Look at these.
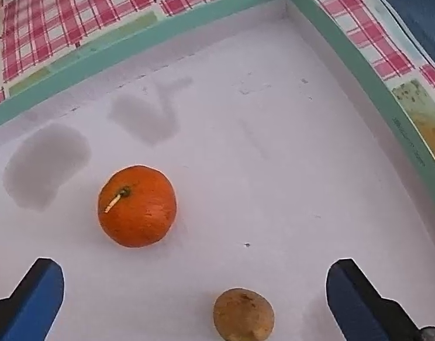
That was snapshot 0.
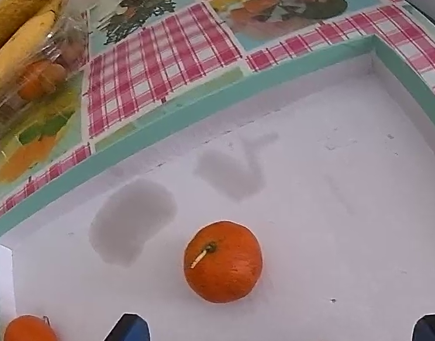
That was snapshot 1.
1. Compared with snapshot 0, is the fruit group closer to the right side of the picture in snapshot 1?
yes
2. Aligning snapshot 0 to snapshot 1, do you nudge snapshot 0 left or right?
right
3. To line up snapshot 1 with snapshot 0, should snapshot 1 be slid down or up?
up
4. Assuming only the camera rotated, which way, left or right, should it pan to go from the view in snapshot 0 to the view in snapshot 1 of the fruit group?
left
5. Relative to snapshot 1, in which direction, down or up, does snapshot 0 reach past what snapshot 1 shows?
down
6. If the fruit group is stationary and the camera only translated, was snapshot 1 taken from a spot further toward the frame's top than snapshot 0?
yes
